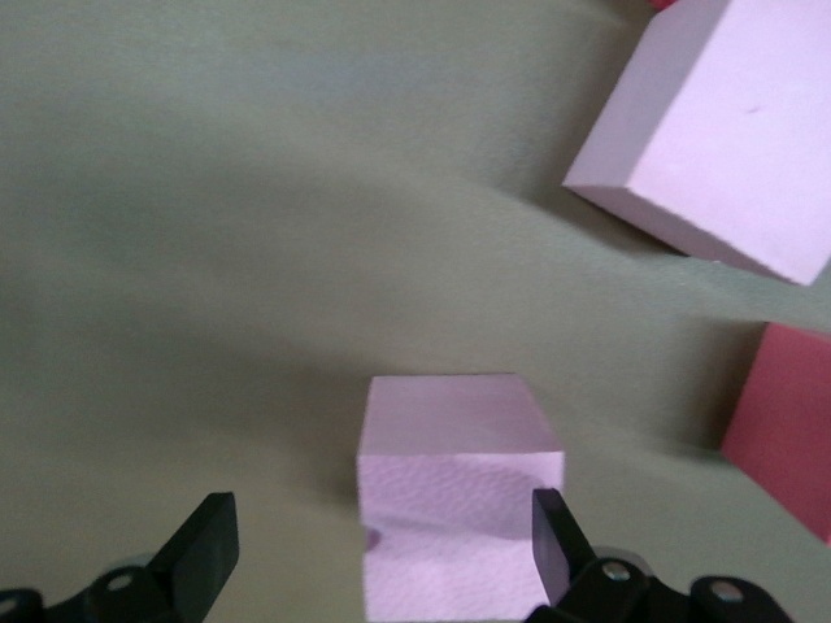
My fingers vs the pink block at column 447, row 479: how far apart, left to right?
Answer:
18 mm right
